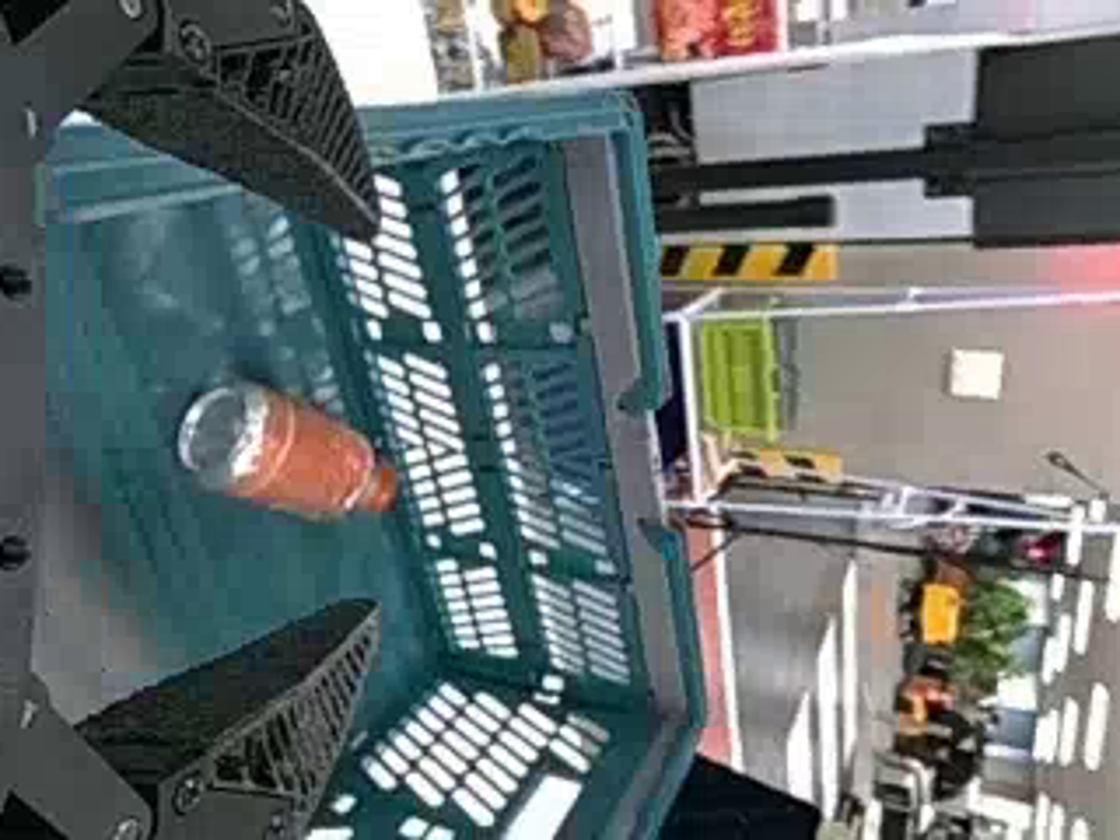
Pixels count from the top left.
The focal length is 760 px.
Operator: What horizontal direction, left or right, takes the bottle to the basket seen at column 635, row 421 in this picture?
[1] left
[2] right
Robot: 2
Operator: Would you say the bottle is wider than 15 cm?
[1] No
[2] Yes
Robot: 1
